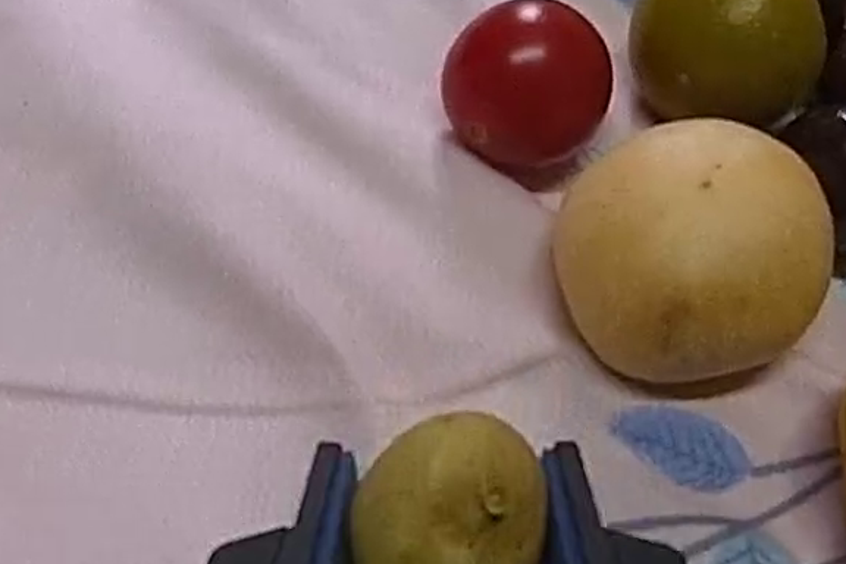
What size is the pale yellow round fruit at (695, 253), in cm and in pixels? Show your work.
Actual size ~ 3.9 cm
Endpoints: (663, 126), (726, 375)
Size in pixels = sqrt((726 - 663)**2 + (375 - 126)**2) = 257 px
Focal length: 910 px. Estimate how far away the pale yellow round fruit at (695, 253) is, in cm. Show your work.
Depth = focal length * actual size / size in pixels = 910 * 3.9 / 257 = 13.8 cm
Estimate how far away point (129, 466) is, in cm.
12.5
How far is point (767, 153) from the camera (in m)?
0.14
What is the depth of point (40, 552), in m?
0.12
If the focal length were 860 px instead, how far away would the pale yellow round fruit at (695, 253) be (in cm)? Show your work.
Depth = focal length * actual size / size in pixels = 860 * 3.9 / 257 = 13.1 cm
